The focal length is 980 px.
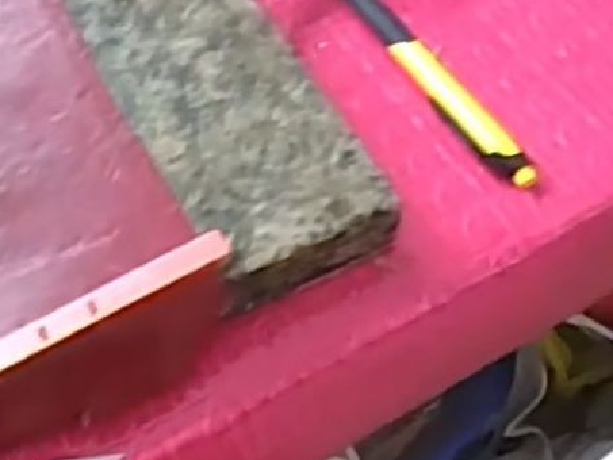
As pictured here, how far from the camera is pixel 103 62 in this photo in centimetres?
34.0

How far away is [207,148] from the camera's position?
0.322 metres

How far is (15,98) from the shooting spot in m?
0.333

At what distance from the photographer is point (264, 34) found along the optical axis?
34.8 cm

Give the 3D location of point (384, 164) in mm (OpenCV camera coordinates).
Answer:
(28, -23, 351)

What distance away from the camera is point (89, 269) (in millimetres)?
297

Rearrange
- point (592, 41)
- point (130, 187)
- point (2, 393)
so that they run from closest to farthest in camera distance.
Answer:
1. point (2, 393)
2. point (130, 187)
3. point (592, 41)

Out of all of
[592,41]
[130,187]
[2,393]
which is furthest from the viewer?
[592,41]

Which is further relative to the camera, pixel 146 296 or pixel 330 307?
pixel 330 307

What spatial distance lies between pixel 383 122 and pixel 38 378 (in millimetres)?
156

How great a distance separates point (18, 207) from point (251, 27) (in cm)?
10.5

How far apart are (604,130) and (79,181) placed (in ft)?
0.613

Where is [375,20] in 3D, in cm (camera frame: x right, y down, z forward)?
(2.6, -8.0, 38.1)

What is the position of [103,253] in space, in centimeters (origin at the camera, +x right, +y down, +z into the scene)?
(-6.2, 0.7, 29.9)

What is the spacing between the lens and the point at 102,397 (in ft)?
0.957

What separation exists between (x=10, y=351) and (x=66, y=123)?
0.086 m

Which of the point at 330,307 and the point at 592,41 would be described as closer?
the point at 330,307

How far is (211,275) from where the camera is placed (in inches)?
11.63

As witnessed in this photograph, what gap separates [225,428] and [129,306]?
5.0 centimetres

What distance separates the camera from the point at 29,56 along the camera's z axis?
1.120 feet

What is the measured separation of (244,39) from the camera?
34.8 centimetres

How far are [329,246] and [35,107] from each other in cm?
11.1
